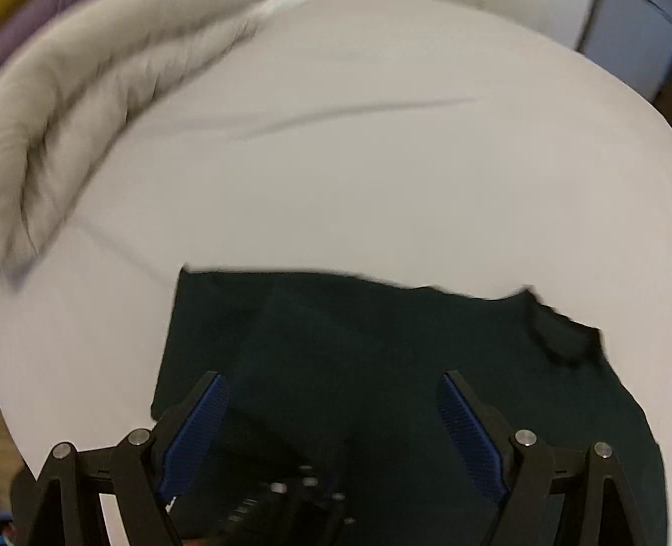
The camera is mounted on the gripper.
- nearer the camera? pixel (416, 416) or the bed at (379, 169)
Tell me briefly.
- Pixel (416, 416) is nearer the lens.
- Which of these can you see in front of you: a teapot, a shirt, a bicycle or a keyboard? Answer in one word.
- Shirt
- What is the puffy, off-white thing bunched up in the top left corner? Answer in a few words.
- A folded quilt or comforter
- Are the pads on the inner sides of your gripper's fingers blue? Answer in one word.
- Yes
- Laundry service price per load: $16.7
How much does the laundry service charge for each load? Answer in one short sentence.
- The laundry service charges $16.7 per load.
